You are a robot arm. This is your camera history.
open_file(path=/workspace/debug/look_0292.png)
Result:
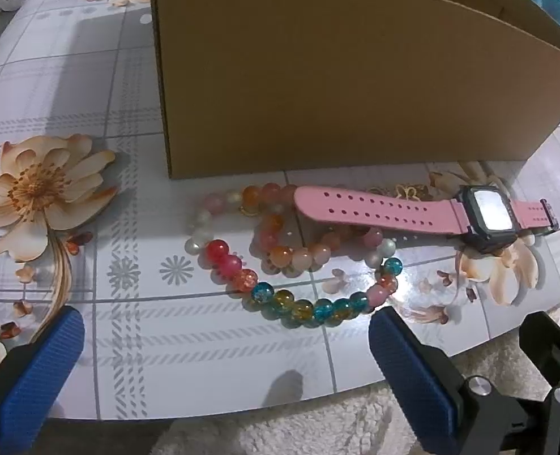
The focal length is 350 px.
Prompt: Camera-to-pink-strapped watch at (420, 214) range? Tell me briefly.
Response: Roughly 7.9 inches.

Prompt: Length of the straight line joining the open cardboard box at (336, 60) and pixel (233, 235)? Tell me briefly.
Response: About 4.1 inches.

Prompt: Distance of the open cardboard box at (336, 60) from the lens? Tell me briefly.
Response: It's about 5.9 inches away.

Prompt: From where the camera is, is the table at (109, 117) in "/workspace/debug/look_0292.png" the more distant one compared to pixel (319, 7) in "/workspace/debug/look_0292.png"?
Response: Yes

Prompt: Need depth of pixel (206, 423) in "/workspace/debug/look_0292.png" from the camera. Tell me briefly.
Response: I'd estimate 6.0 inches.

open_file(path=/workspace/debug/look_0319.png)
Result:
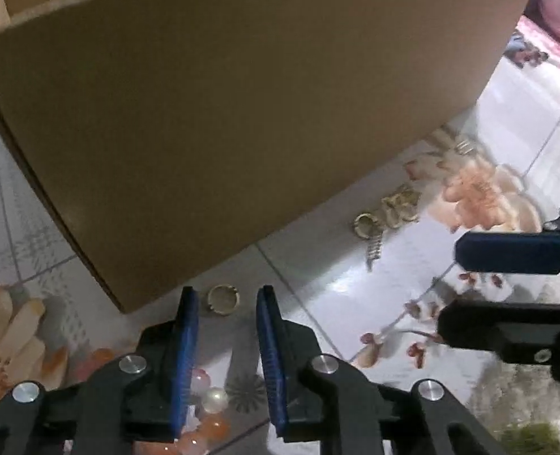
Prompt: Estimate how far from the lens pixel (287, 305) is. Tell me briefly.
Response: 5.5 inches.

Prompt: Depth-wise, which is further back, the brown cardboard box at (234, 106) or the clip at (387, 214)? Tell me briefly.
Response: The clip, I'd say.

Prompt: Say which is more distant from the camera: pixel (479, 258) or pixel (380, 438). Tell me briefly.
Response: It would be pixel (479, 258).

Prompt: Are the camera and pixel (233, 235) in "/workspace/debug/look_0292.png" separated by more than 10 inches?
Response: No

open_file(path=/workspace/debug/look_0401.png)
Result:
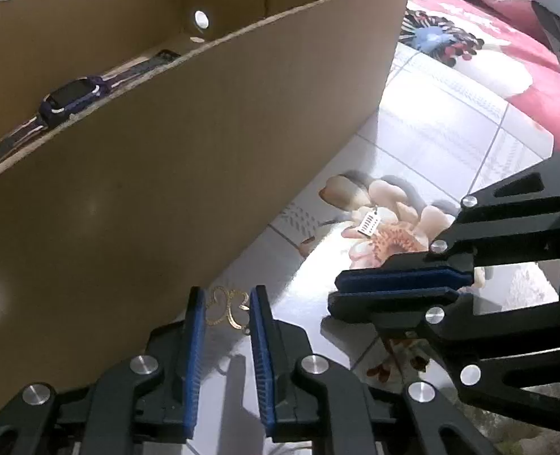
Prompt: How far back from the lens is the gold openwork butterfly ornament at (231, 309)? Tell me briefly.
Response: I'd estimate 6.0 inches.

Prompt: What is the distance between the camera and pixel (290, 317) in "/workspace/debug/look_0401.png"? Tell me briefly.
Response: Looks like 6.0 inches.

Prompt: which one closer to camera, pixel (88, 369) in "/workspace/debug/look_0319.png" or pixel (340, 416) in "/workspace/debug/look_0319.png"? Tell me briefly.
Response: Pixel (340, 416) in "/workspace/debug/look_0319.png".

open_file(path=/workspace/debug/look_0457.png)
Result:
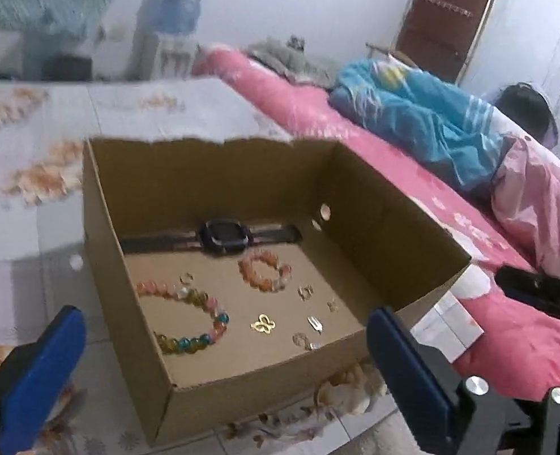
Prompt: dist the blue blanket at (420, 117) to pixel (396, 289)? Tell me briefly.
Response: It's about 21.8 inches.

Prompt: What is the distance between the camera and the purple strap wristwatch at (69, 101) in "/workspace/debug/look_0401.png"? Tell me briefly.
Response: That's 8.1 inches.

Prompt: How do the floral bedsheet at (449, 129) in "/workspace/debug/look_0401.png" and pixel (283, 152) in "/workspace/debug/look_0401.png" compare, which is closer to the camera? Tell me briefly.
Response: Pixel (283, 152) in "/workspace/debug/look_0401.png" is closer to the camera.

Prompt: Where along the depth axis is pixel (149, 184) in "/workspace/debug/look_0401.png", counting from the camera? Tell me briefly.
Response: Around 3.0 inches.

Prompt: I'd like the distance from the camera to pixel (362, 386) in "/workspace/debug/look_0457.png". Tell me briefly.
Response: About 11.6 inches.

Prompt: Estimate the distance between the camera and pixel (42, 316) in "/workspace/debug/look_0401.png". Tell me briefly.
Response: Roughly 2.7 inches.

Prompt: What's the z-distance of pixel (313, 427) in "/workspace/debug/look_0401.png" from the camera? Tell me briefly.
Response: Its depth is about 2.7 inches.

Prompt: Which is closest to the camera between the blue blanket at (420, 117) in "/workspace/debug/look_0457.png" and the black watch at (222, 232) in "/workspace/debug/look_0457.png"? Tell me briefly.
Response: It looks like the black watch is nearer.

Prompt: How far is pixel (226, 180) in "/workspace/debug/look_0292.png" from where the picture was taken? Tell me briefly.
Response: Pixel (226, 180) in "/workspace/debug/look_0292.png" sits about 8.0 inches away.

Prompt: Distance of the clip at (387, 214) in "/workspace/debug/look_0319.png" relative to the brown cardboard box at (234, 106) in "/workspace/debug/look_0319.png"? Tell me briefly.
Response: That's roughly 4.6 inches.

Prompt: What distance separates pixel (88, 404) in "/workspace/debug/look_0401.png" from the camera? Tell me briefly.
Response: Close to 2.5 inches.

